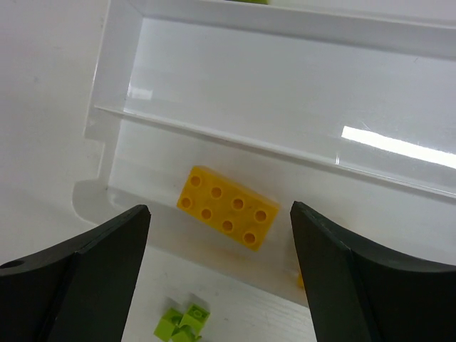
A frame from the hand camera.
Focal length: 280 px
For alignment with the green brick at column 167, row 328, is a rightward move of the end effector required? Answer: No
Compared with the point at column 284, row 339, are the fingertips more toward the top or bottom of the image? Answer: Top
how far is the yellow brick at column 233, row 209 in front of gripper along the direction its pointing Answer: 0.017 meters
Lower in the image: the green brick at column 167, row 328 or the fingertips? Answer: The green brick at column 167, row 328
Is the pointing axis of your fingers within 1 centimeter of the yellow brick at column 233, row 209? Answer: No
